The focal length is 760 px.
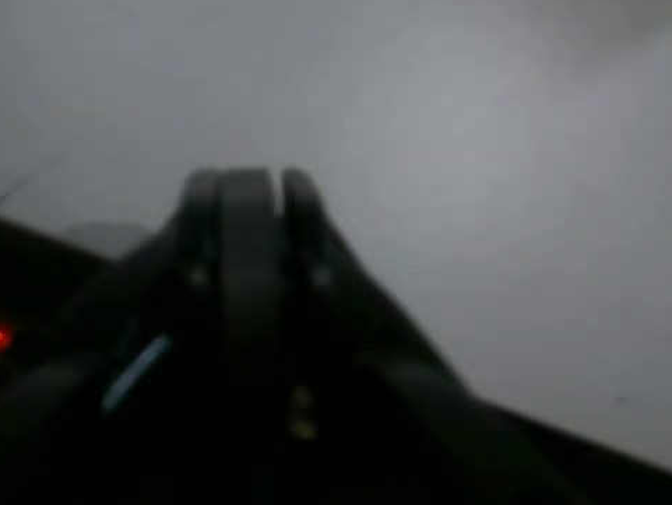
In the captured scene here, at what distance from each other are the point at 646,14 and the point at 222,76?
94 millimetres

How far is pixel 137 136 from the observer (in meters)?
0.143

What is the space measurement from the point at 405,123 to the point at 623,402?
0.075 meters

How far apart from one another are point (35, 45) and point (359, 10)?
0.216ft

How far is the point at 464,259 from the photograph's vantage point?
0.532ft

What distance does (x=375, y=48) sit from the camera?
160 millimetres

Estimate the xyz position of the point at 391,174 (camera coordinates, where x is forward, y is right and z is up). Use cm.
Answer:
(15.9, 1.1, 1.6)

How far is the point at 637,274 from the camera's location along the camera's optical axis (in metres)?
0.172

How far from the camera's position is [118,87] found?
0.468 ft

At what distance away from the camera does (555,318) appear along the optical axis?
16.6 cm

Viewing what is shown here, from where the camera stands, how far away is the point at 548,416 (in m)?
0.164

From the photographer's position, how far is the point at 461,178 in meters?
0.163

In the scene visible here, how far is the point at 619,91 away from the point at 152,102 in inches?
3.94

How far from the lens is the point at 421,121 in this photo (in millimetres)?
162

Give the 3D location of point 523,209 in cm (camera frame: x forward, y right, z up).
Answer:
(16.6, 3.9, 0.9)

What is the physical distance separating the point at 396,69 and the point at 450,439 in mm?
106

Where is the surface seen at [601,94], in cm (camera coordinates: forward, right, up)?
(17.1, 5.6, 3.4)

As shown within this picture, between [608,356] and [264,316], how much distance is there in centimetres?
9.8
